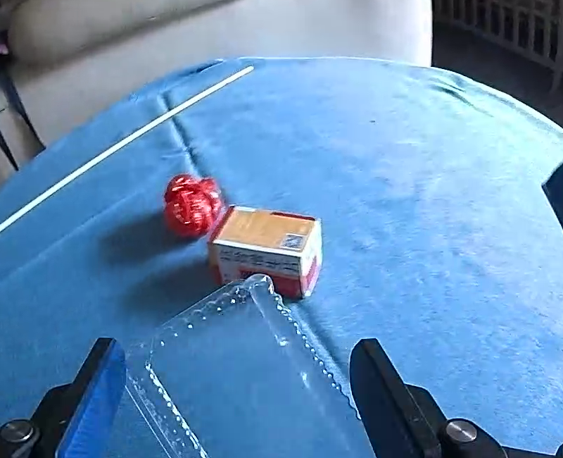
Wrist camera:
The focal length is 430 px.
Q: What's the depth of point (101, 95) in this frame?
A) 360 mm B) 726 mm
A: B) 726 mm
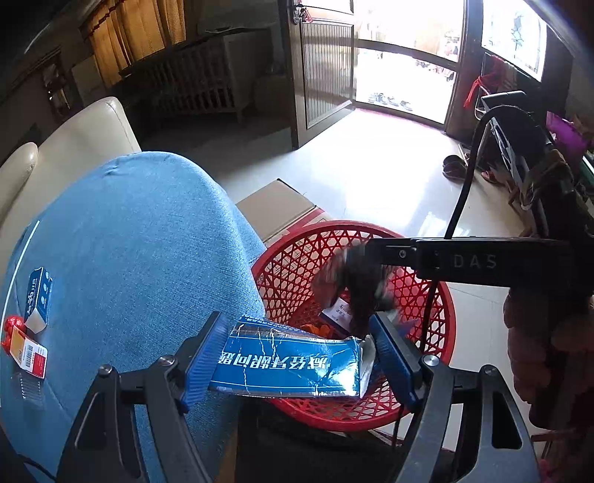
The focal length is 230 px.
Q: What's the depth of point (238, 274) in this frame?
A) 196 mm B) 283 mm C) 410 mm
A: A) 196 mm
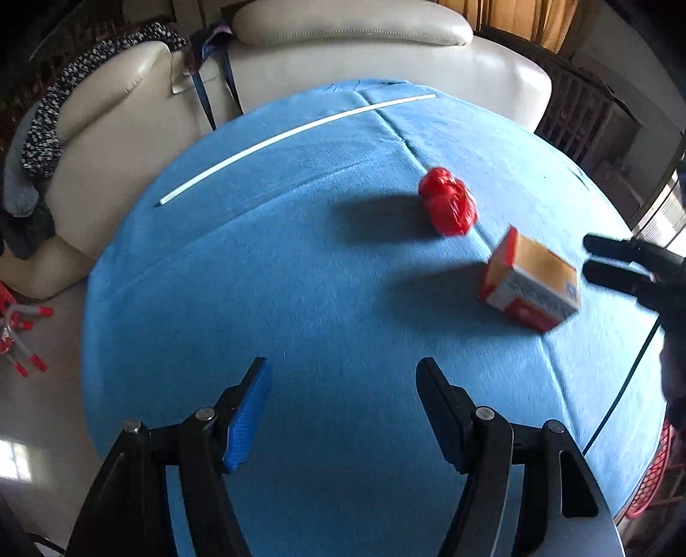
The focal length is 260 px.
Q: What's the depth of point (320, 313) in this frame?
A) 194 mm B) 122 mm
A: A) 194 mm
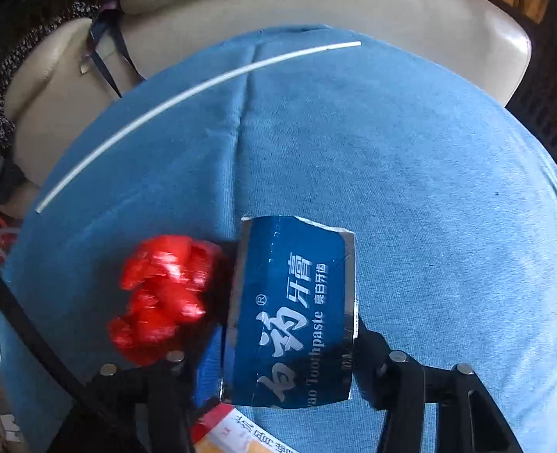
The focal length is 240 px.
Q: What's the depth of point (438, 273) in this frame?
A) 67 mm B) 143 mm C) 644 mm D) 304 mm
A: B) 143 mm
